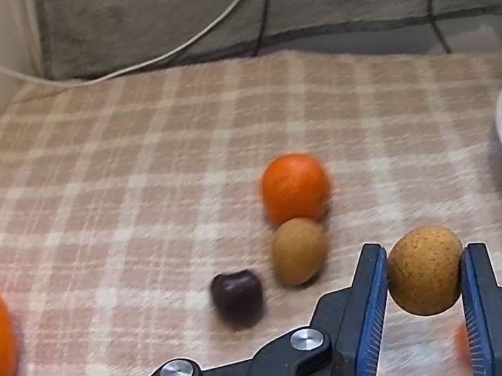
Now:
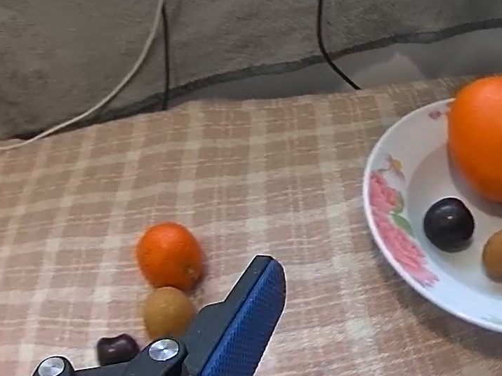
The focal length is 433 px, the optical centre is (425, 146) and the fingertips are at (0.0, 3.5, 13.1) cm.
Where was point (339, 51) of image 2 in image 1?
[436, 15]
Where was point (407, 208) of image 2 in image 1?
out of view
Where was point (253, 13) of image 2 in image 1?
out of view
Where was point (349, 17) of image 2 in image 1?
out of view
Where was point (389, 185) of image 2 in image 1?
out of view
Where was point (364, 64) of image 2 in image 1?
[455, 31]
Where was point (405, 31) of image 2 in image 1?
[496, 3]
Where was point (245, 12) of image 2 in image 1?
out of view
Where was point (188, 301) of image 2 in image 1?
[322, 232]
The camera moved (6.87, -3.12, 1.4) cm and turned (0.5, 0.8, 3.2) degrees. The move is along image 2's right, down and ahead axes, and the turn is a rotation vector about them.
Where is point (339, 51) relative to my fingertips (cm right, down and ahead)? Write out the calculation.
In image 1: (436, 15)
Lens distortion: small
With the camera's turn undone = (436, 15) rotated by (-0.5, -0.8, -3.2) degrees = (423, 19)
Disparity in x = 423 - 339 = 84 px
Pixels from centre = 423 - 425 = -2 px
Depth = (focal length × move right - pixels from centre × move ahead) / disparity = (433 × 6.87 - (-2) × 1.4) / 84 = (2974.71 - (-2.8)) / 84 = 2977.51 / 84 = 35.4 cm
Right of the camera ≈ -7.2 cm
Down from the camera ≈ -8.0 cm
From the fingertips = (right, down, depth) - fingertips = (-7.2, -8.0, 35.4) - (0.0, 3.5, 13.1) = (-7.2, -11.5, 22.3) cm
If I closed now, would that point be between the fingertips? no
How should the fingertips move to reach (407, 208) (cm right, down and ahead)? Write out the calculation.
In image 1: out of view, so can't triangulate
Depth ≈ 23.4 cm
Right of the camera = (x - centre x) × depth / focal length = (407 - 425) × 23.4 / 433 = -1.0 cm
Down from the camera = (y - centre y) × depth / focal length = (208 - 146) × 23.4 / 433 = 3.4 cm
From the fingertips = (right, down, depth) - fingertips = (-1.0, 3.4, 23.4) - (0.0, 3.5, 13.1) = (-1.0, -0.1, 10.3) cm
If I closed now, would that point be between the fingertips? no
